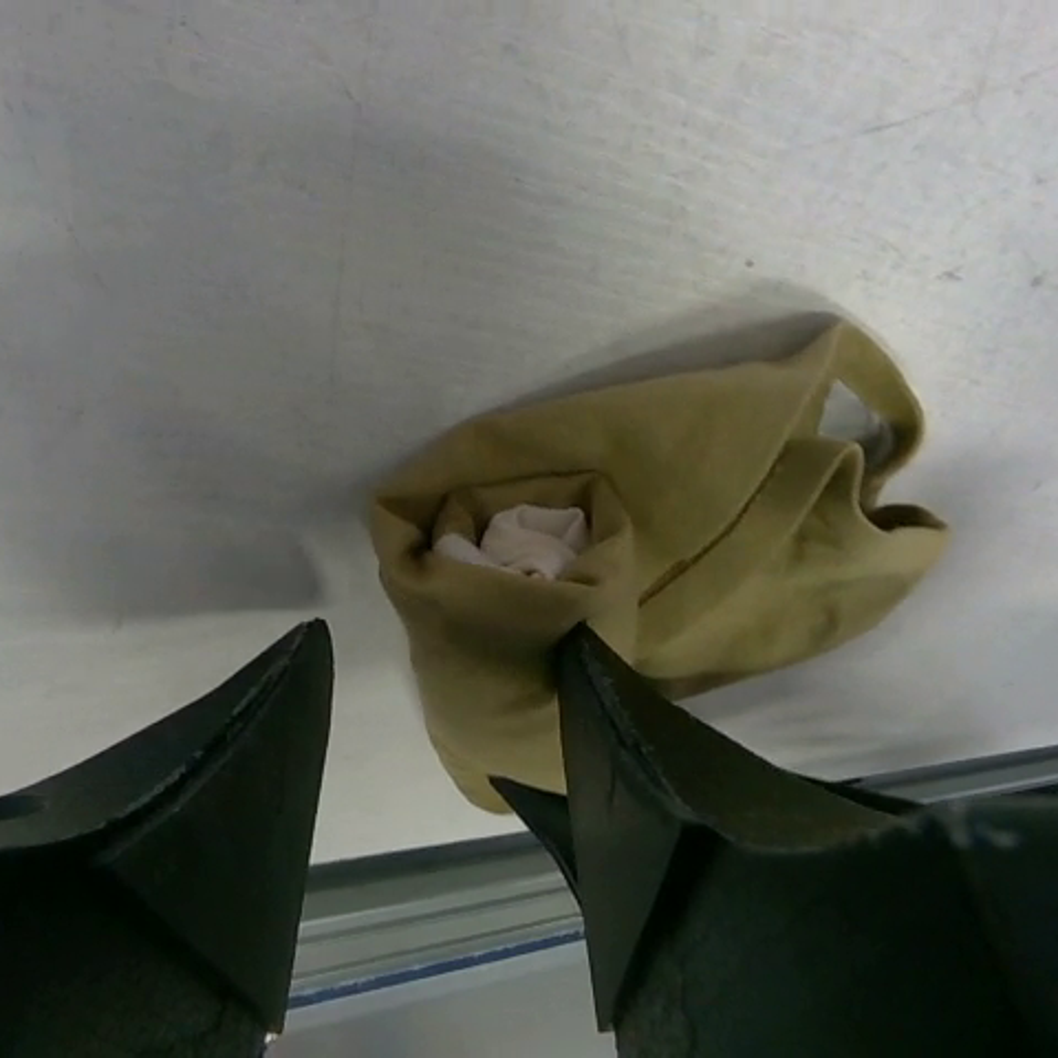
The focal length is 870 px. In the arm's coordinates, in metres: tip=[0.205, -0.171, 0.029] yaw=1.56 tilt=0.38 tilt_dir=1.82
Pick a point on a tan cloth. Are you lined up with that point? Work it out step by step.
Tan cloth: at (748, 552)
Going straight down, the gripper lands at: (446, 638)
Offset right in the picture: about 0.063 m
Offset up in the picture: about -0.004 m
Picture right, in the arm's axes = (cos(yaw), sin(yaw)) = (cos(1.56), sin(1.56)) = (0.011, 1.000)
Picture up, in the arm's axes = (-sin(yaw), cos(yaw)) = (-1.000, 0.011)
Move = offset right * picture right + offset up * picture up = 0.063 * (0.011, 1.000) + (-0.004) * (-1.000, 0.011) = (0.005, 0.063) m
Target = tip + move = (0.205, -0.171) + (0.005, 0.063) = (0.210, -0.108) m
Length of the move = sqrt(0.005^2 + 0.063^2) = 0.063 m
Lined up (within 0.02 m)? 0.063 >= 0.02, so no
